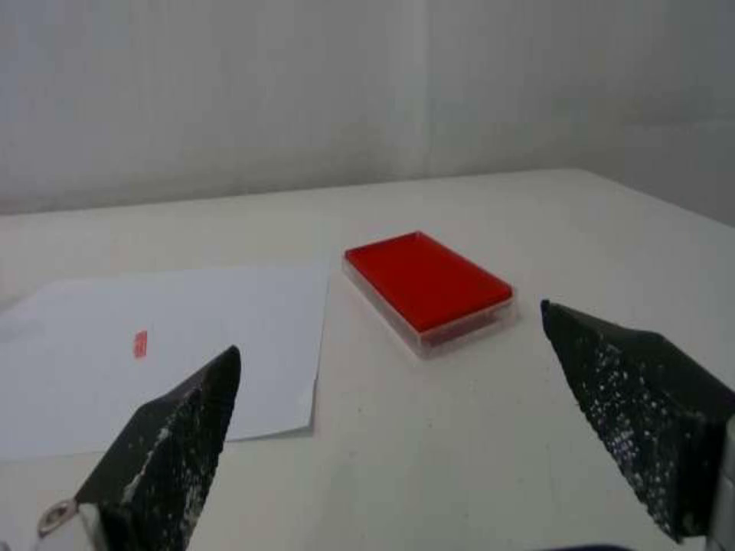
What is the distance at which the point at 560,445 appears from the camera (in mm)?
191

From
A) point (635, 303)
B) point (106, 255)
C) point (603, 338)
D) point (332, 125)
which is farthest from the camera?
point (332, 125)

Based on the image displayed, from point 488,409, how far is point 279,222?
0.347 metres

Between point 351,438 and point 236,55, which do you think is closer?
point 351,438

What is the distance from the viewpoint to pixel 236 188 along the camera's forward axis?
2.039 feet

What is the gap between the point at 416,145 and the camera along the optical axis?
61.9 centimetres

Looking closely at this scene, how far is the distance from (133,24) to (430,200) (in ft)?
1.571

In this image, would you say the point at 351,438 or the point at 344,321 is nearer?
the point at 351,438

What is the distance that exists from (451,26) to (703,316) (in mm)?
451

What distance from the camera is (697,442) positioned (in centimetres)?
7.0

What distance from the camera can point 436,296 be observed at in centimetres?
28.4

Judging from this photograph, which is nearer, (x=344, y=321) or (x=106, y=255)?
(x=344, y=321)

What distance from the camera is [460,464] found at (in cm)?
18.7

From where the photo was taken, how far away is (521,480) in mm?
177

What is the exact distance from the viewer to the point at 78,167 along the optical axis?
0.596 meters

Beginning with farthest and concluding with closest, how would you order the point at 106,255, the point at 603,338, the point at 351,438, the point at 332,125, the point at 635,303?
the point at 332,125
the point at 106,255
the point at 635,303
the point at 351,438
the point at 603,338

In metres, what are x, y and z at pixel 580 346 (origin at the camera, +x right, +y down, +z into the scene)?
(0.059, 0.014, 0.102)

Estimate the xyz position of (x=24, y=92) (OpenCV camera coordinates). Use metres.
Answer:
(-0.524, -0.213, 0.560)

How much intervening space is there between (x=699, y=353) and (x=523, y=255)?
154mm

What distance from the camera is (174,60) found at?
560 mm

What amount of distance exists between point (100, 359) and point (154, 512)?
243 mm

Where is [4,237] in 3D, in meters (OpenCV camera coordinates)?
(-0.480, -0.040, 0.485)

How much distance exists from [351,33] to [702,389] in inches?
22.86
